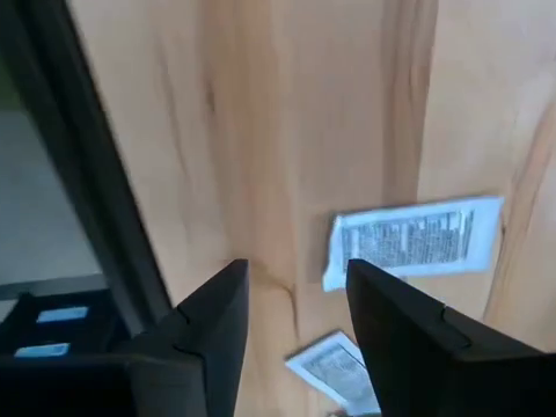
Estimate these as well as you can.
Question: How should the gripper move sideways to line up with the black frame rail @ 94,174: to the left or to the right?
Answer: left

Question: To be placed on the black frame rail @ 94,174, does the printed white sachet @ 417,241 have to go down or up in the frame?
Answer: up

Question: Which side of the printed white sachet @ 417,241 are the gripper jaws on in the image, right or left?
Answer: left

